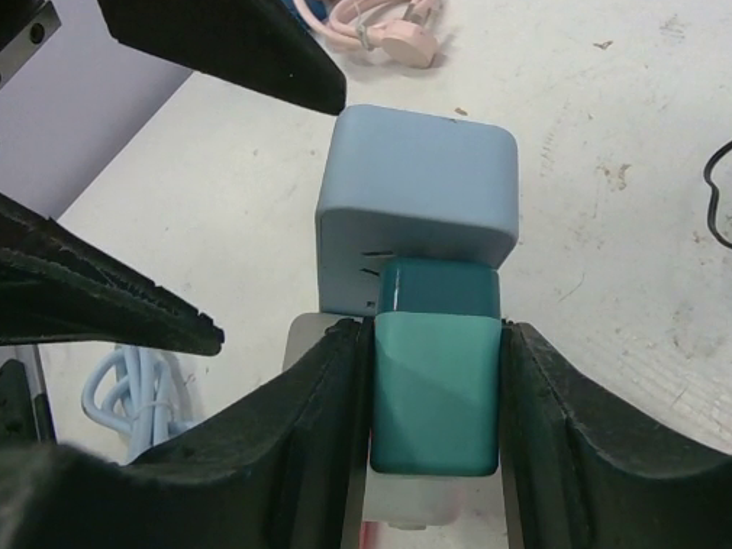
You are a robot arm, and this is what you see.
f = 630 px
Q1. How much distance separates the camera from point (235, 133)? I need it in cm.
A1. ~55.2 cm

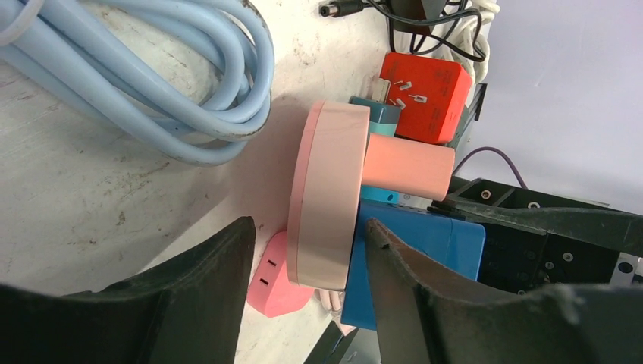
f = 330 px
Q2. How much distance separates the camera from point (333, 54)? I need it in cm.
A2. ~19.8 cm

